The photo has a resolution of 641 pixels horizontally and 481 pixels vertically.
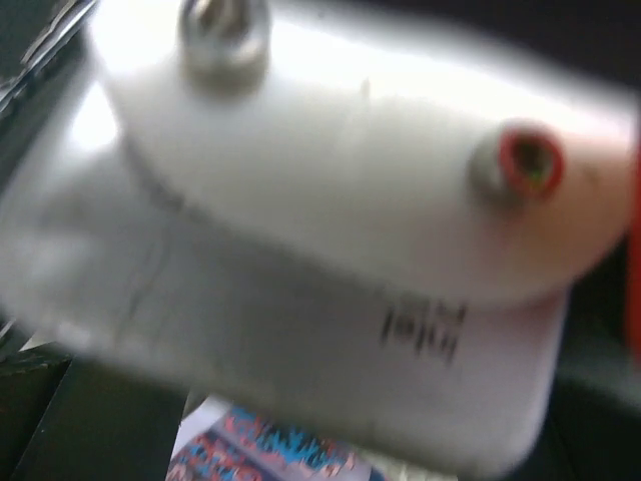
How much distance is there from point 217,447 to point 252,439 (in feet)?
0.06

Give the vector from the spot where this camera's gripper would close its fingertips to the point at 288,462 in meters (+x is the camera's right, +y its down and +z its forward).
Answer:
(-0.013, 0.088, 0.036)

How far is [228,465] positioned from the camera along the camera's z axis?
0.19 m

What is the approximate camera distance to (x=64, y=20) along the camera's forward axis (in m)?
0.18

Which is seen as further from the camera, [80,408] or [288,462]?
[288,462]

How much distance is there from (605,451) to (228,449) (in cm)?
18.1

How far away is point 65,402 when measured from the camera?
0.06m

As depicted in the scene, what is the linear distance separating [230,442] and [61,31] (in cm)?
21.2

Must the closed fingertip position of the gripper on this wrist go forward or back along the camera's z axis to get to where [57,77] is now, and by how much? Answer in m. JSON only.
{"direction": "forward", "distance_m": 0.035}

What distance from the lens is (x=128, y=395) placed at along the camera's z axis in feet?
0.27

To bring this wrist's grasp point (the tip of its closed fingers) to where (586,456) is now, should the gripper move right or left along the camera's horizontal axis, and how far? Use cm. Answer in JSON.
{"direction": "right", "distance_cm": 3.9}

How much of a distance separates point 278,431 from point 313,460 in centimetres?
2.1

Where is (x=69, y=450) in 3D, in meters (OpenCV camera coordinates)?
(-0.045, 0.037, 0.068)

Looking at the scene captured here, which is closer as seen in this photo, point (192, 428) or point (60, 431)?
point (60, 431)

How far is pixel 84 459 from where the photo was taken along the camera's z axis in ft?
0.24

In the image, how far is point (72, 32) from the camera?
0.19 m

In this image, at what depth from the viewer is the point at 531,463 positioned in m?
0.06

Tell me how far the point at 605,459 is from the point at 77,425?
0.08m

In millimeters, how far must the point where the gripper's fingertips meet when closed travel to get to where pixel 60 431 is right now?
95

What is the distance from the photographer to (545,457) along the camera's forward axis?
6.0cm

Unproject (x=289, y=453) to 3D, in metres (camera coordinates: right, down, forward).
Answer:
(-0.018, 0.101, 0.184)

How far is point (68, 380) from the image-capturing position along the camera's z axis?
0.07 m

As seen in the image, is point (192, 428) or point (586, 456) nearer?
point (586, 456)

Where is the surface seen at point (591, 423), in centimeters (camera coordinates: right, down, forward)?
(3.4, 2.4, 5.0)
